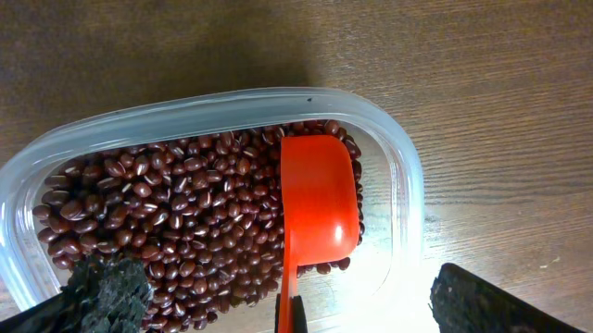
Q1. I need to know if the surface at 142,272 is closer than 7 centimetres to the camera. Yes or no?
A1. no

